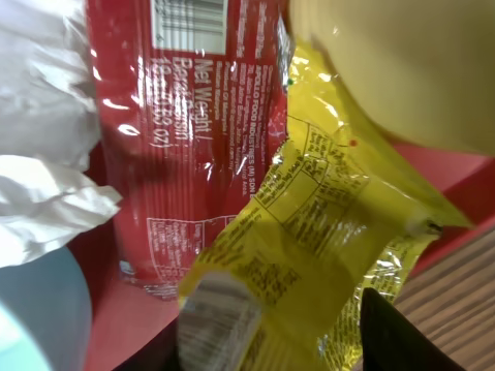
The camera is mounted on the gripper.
Q: Would the white tissue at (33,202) be left of centre in a horizontally flipped copy of this image?
A: No
Q: Which way, right or left, would I slide the gripper in a photo edit to move it toward the white tissue?
A: Left
